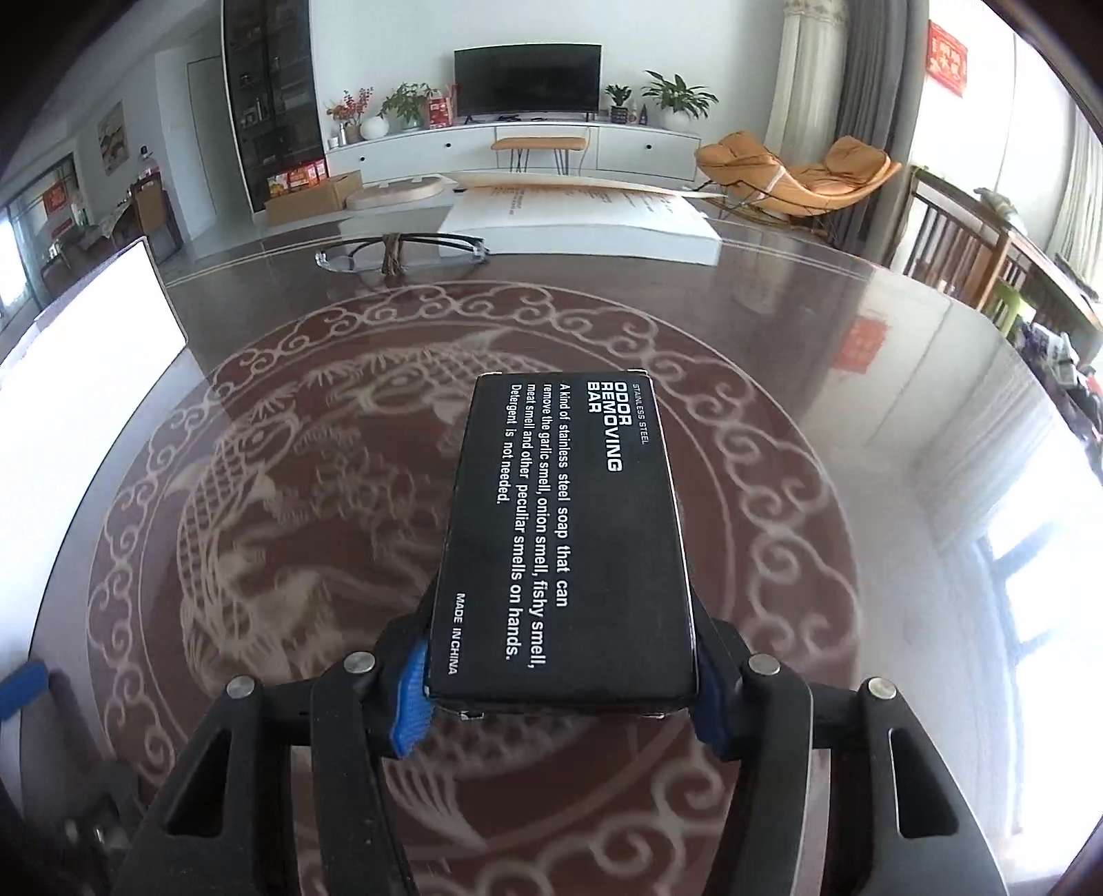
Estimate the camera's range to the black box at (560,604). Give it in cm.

about 8.9 cm

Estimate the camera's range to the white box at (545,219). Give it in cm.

about 26.1 cm

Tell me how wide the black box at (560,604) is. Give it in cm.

about 5.7 cm

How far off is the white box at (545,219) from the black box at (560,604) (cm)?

about 26.9 cm

